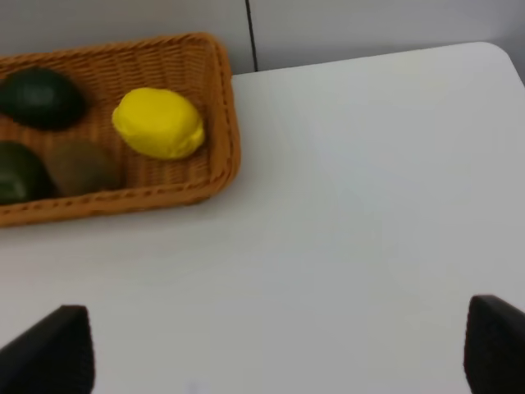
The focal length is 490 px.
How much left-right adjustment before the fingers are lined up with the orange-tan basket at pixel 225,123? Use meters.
Left: 0.034 m.
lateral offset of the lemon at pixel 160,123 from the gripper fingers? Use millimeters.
Left: 93 mm.
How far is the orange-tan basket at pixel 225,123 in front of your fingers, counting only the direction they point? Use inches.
13.3 in.
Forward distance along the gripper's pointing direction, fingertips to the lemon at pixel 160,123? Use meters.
0.336 m.
